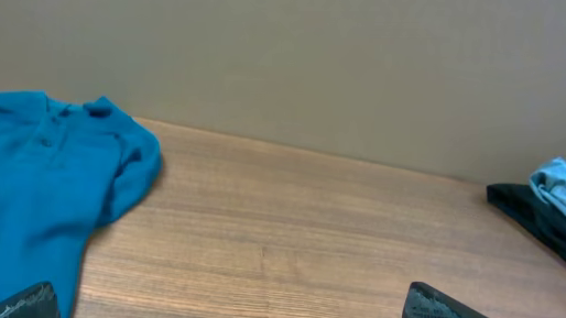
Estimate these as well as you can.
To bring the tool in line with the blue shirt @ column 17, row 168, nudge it left.
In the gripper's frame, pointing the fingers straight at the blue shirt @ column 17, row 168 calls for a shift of 209 mm to the left and 74 mm down.
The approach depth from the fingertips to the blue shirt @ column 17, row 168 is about 237 mm.
